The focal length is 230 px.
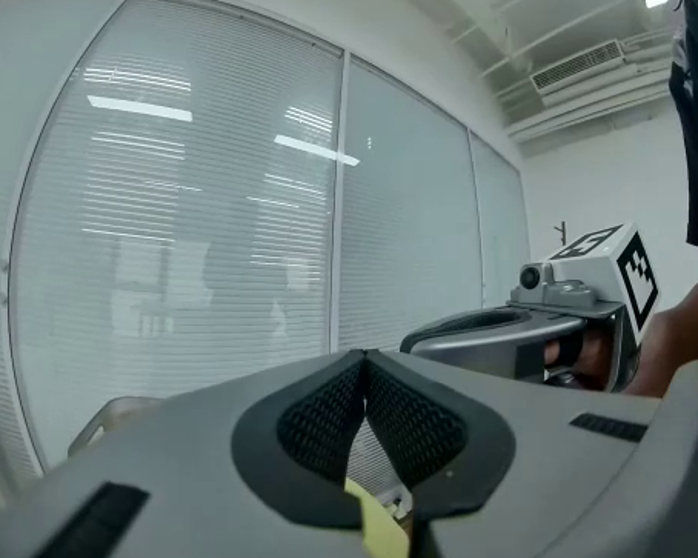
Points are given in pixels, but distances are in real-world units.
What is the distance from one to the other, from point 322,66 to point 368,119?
0.338 metres

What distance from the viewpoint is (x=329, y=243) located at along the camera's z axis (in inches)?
33.47

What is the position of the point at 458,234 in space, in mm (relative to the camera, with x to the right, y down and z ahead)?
(653, -252, 1273)

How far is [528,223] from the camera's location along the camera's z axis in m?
1.964

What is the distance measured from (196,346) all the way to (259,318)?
210 mm

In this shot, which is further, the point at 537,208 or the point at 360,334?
the point at 537,208

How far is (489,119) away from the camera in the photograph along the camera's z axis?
1641 millimetres

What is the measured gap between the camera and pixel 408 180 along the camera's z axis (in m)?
1.061

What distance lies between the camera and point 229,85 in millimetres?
622

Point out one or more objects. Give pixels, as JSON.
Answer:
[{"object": "yellow strip", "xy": [380, 538]}]

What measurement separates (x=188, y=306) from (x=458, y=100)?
2119mm

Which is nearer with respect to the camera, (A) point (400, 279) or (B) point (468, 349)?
(B) point (468, 349)

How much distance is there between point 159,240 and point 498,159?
239.3 cm

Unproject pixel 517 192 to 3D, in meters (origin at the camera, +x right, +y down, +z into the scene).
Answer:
(1.654, -0.795, 1.844)

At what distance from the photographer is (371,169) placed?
0.945 metres

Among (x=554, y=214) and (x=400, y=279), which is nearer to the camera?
(x=400, y=279)

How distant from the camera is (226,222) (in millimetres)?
670

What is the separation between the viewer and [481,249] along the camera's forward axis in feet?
4.627
